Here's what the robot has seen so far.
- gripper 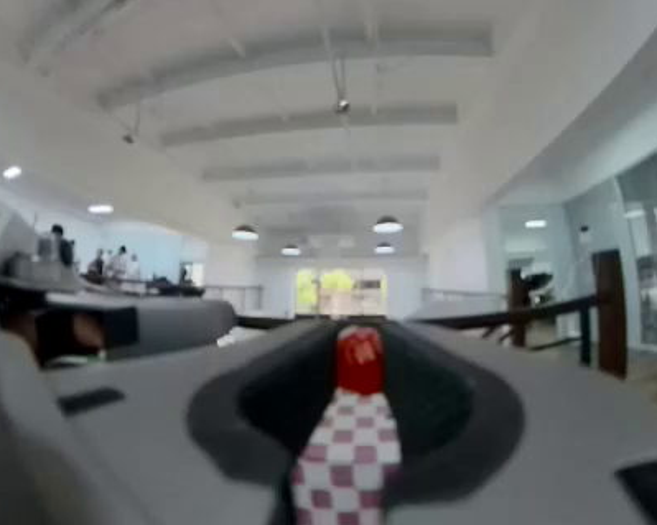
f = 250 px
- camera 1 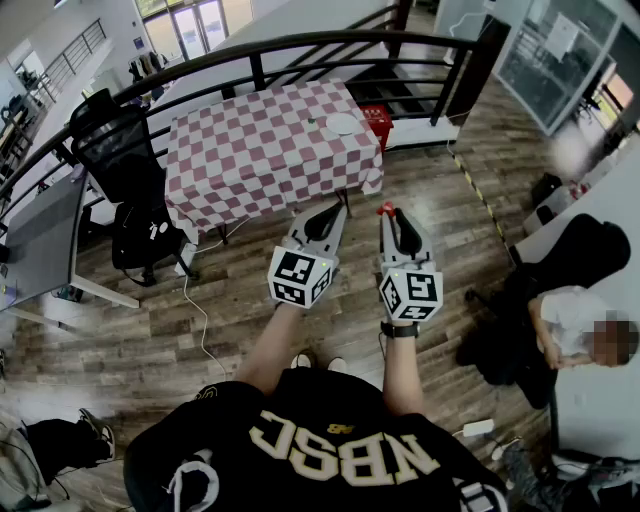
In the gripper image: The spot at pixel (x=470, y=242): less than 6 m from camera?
yes
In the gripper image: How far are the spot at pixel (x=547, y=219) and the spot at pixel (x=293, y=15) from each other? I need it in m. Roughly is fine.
4.6 m
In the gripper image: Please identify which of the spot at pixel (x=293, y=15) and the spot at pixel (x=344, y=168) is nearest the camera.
the spot at pixel (x=293, y=15)
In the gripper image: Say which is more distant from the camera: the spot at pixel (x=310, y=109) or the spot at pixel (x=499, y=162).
the spot at pixel (x=310, y=109)
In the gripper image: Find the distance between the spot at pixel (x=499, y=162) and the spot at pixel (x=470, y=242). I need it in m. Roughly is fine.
2.0 m
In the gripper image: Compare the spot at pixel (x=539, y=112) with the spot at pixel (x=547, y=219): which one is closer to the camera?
the spot at pixel (x=539, y=112)
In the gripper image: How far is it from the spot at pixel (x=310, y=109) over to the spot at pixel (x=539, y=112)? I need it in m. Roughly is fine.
3.0 m
